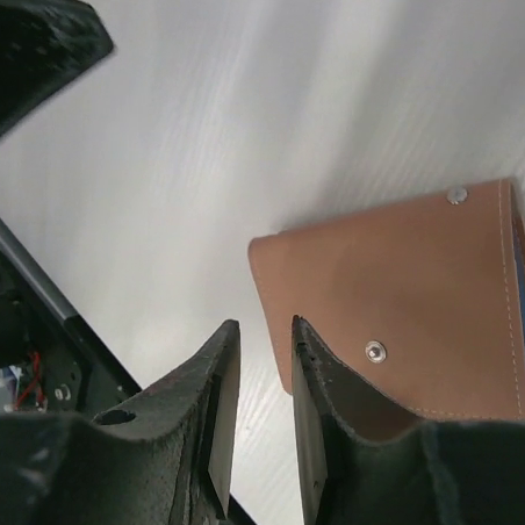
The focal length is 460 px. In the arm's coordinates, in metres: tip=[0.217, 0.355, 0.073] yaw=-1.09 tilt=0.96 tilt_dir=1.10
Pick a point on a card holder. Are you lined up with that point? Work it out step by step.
Card holder: at (405, 292)
Spot straight below the gripper: (338, 304)
Offset right in the picture ~ 0.028 m
Offset up in the picture ~ 0.008 m
Picture right, in the arm's axes = (cos(yaw), sin(yaw)) = (cos(-1.09), sin(-1.09)) = (0.462, -0.887)
Picture up, in the arm's axes = (-sin(yaw), cos(yaw)) = (0.887, 0.462)
Move = offset right * picture right + offset up * picture up = 0.028 * (0.462, -0.887) + 0.008 * (0.887, 0.462) = (0.020, -0.021) m
Goal = tip + move = (0.217, 0.355) + (0.020, -0.021) = (0.237, 0.334) m
Distance to move = sqrt(0.020**2 + (-0.021)**2) = 0.029 m
Lined up (within 0.02 m)? 0.029 >= 0.02, so no
